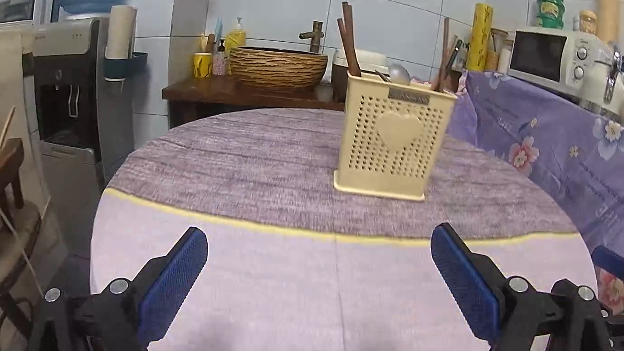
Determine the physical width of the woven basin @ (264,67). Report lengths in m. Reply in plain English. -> The true width of the woven basin @ (264,67) is 0.134m.
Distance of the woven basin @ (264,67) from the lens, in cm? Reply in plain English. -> In camera coordinates, the woven basin @ (264,67) has a depth of 89.6cm.
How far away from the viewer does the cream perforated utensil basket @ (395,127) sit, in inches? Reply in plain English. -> The range from the camera to the cream perforated utensil basket @ (395,127) is 13.2in.
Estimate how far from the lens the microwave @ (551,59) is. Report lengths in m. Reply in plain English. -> From the viewpoint of this photo, the microwave @ (551,59) is 0.748m away.
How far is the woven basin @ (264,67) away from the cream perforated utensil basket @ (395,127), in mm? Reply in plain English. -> The Euclidean distance from the woven basin @ (264,67) to the cream perforated utensil basket @ (395,127) measures 672mm.
